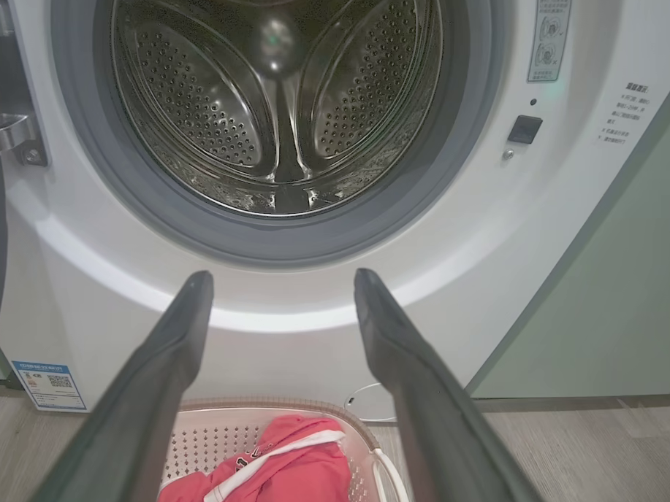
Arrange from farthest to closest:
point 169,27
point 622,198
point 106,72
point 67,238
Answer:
point 169,27, point 622,198, point 67,238, point 106,72

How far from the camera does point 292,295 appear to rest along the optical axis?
0.405m

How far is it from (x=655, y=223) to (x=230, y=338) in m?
0.482

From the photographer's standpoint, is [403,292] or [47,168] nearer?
[47,168]

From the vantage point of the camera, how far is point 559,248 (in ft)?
1.279

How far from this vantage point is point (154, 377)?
0.219ft

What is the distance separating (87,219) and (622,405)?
39.15 inches

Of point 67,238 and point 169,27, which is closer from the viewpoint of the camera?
point 67,238

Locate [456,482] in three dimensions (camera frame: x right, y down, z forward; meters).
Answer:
(0.018, 0.034, 0.053)

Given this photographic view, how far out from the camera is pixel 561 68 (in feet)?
0.979

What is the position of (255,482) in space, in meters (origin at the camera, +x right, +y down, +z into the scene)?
(-0.088, 0.260, 0.383)

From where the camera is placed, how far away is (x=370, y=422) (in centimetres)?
58.5

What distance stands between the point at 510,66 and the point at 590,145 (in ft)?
0.325

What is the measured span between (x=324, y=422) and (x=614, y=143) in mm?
400

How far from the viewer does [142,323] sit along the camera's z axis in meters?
0.376

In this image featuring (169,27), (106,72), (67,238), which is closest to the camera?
(106,72)

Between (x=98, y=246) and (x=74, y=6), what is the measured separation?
0.204 meters

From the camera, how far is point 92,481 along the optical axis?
0.048 metres

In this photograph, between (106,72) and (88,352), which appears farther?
(88,352)

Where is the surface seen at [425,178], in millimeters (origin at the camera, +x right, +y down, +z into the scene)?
(82, -66, 341)

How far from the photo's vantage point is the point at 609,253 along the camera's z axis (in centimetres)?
42.6

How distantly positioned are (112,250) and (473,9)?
0.369 m

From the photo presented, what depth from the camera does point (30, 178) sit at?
28.3cm
